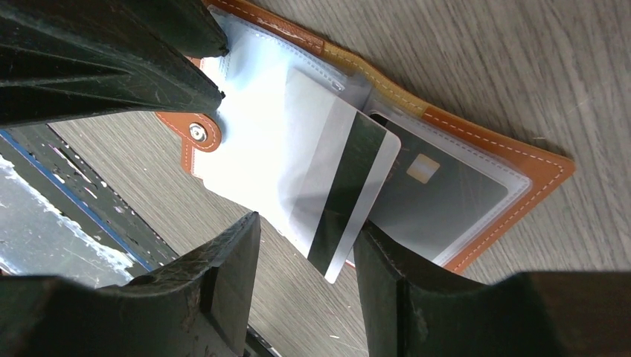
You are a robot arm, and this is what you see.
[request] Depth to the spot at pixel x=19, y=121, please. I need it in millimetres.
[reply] 93 mm.
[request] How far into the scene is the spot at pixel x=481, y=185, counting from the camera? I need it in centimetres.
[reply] 11.2 cm.
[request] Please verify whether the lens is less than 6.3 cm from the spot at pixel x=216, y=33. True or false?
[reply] False.
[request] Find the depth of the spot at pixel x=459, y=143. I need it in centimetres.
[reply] 10.9 cm.
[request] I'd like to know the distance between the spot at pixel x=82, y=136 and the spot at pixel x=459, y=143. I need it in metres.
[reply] 0.237 m.
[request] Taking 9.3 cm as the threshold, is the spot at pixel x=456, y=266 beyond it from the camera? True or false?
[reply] True.
